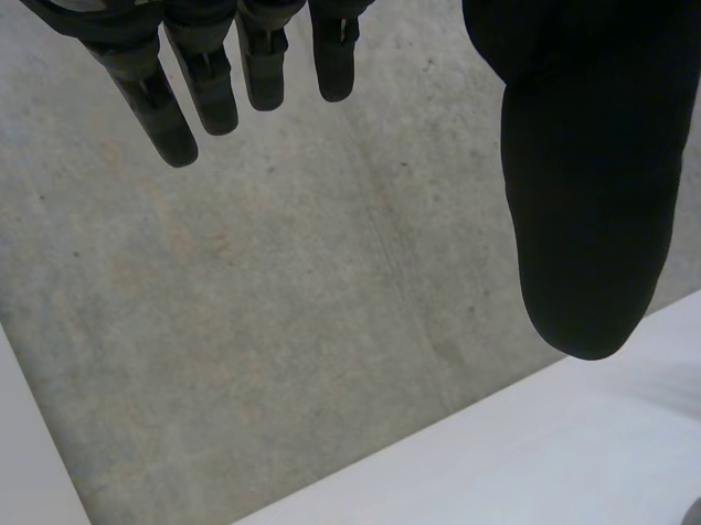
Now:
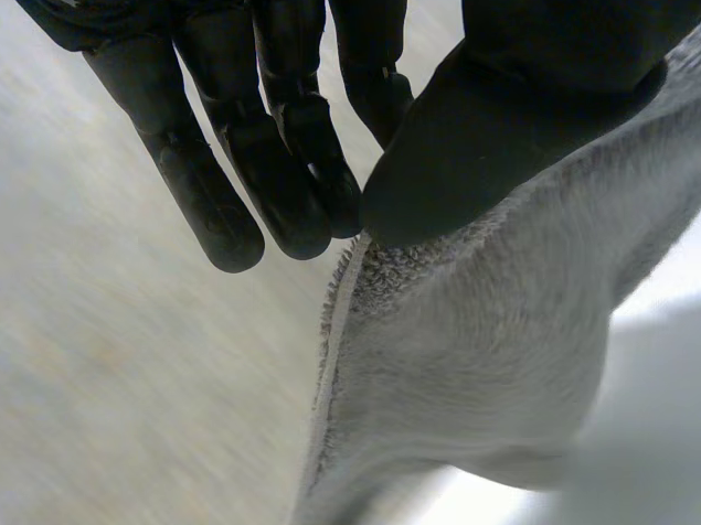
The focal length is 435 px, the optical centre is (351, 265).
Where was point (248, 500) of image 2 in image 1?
[295, 384]
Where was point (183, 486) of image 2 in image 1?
[252, 359]
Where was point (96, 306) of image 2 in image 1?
[219, 203]
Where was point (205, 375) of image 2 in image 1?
[288, 283]
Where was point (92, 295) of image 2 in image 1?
[218, 193]
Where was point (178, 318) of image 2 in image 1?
[278, 232]
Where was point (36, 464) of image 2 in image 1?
[157, 309]
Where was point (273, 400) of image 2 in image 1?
[332, 319]
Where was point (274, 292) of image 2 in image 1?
[358, 233]
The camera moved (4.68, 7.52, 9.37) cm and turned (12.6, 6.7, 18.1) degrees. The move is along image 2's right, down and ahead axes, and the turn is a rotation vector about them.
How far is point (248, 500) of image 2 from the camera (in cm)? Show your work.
In image 1: (295, 384)
Lens distortion: small
With the camera's turn undone = (295, 384) rotated by (-12.6, -6.7, -18.1) degrees = (296, 519)
Disparity in x = 296 - 248 = 48 px
Pixels from centre = 296 - 351 = -55 px
Depth = (focal length · move right - pixels from centre · move ahead) / disparity = (435 · 4.68 - (-55) · 9.37) / 48 = (2035.8 - (-515.35)) / 48 = 2551.15 / 48 = 53.1 cm
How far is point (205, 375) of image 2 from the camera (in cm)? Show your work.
In image 1: (288, 283)
Lens distortion: small
With the camera's turn undone = (288, 283) rotated by (-12.6, -6.7, -18.1) degrees = (257, 410)
Disparity in x = 257 - 205 = 52 px
Pixels from centre = 257 - 351 = -94 px
Depth = (focal length · move right - pixels from centre · move ahead) / disparity = (435 · 4.68 - (-94) · 9.37) / 52 = (2035.8 - (-880.78)) / 52 = 2916.58 / 52 = 56.1 cm
